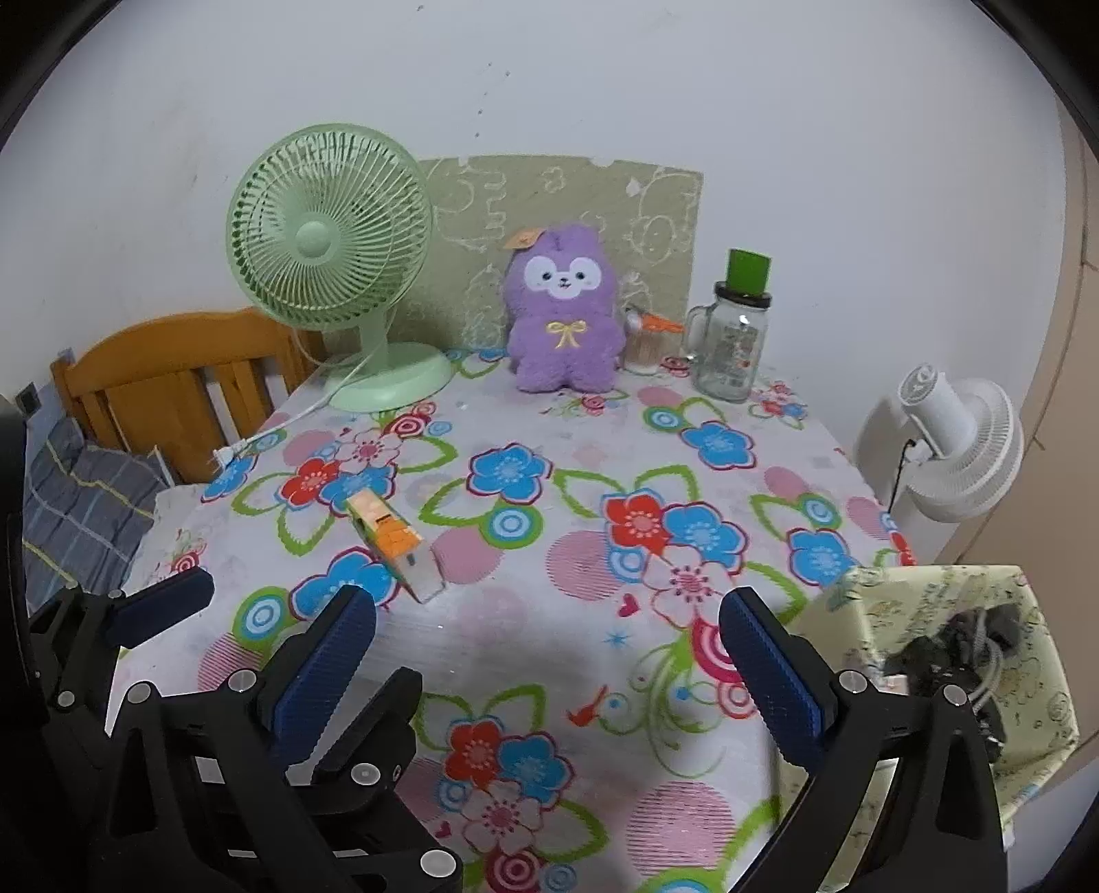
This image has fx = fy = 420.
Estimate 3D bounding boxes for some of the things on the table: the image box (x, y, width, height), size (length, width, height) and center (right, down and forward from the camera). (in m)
- small orange white box: [347, 489, 98, 114]; [0.072, 0.028, 0.054]; [-0.106, 0.068, 0.261] m

